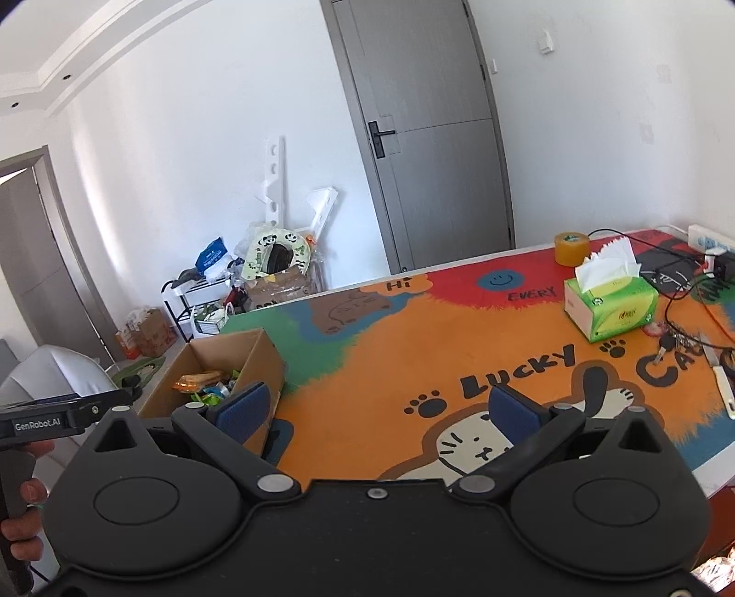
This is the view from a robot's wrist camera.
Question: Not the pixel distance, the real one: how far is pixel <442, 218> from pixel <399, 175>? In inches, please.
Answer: ~15.1 inches

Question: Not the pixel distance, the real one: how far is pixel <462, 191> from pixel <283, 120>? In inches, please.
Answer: ~46.7 inches

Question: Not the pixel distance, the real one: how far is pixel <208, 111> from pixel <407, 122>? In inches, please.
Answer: ~49.5 inches

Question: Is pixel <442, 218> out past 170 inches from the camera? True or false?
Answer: False

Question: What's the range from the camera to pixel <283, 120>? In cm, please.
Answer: ~179.9 centimeters

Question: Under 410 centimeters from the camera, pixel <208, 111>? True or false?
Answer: True

